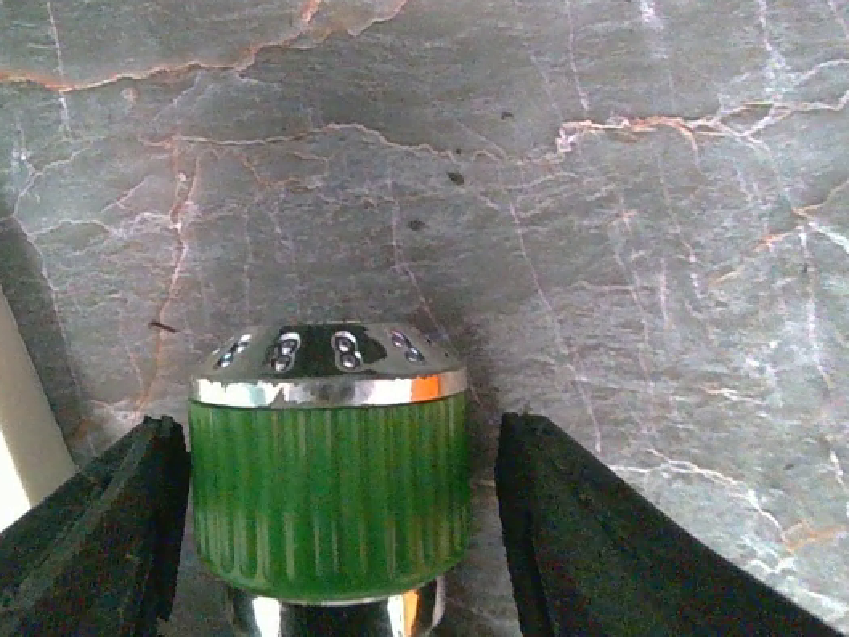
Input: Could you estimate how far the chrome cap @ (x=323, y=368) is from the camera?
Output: around 3.2 in
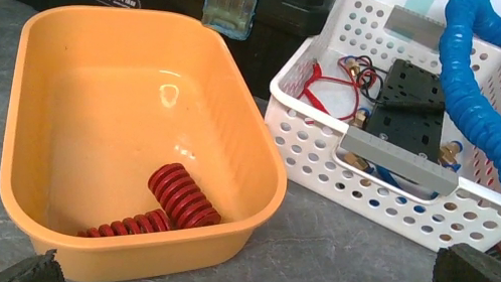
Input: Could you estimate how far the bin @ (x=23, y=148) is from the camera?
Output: around 9.3 in
